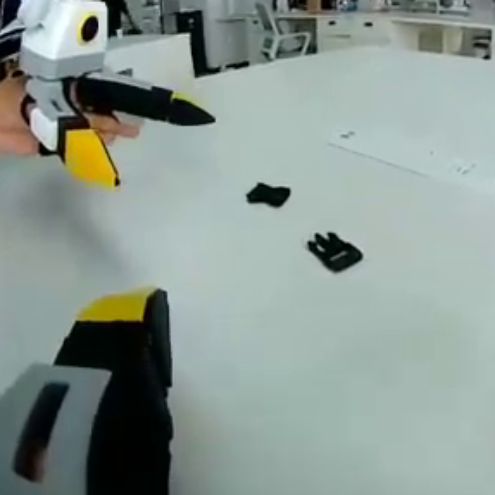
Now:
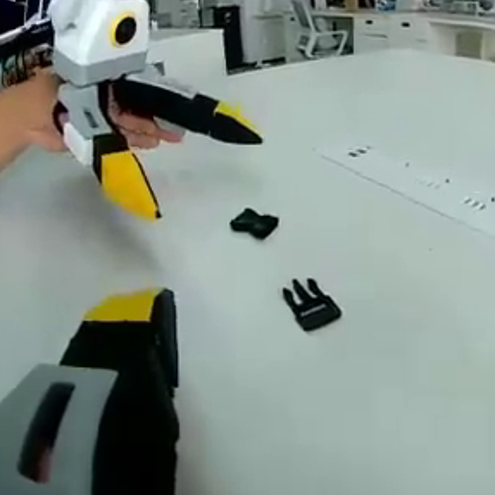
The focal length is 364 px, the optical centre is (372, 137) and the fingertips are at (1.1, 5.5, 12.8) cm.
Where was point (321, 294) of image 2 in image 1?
[342, 242]
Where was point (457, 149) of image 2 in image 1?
[438, 128]
